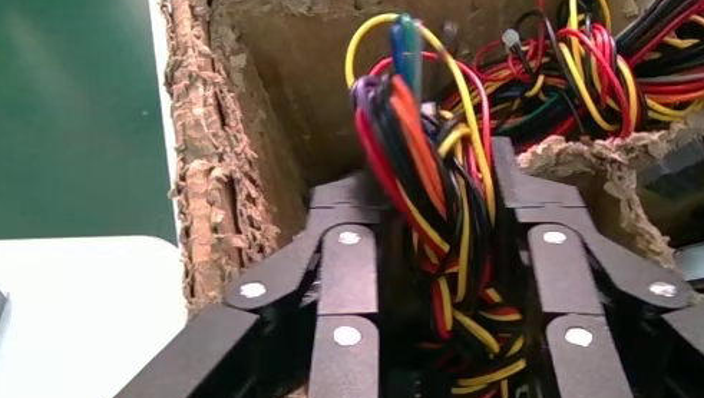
Depth to the spot at pixel column 220, row 337, please.
a) 9 centimeters
b) 18 centimeters
a
What's the camera depth reading for the spot at pixel column 681, row 387?
a) 18 centimeters
b) 9 centimeters
b
Estimate the true distance between the spot at pixel column 131, row 89 and the spot at pixel column 486, row 43.
a) 131 centimeters
b) 585 centimeters
c) 277 centimeters
a
How far is the spot at pixel column 612, row 19 from me, looking through this camera?
a) 43 centimeters
b) 21 centimeters
b
Need the farther of the spot at pixel column 131, row 89 and the spot at pixel column 516, row 68 from the camera.
a) the spot at pixel column 516, row 68
b) the spot at pixel column 131, row 89
b
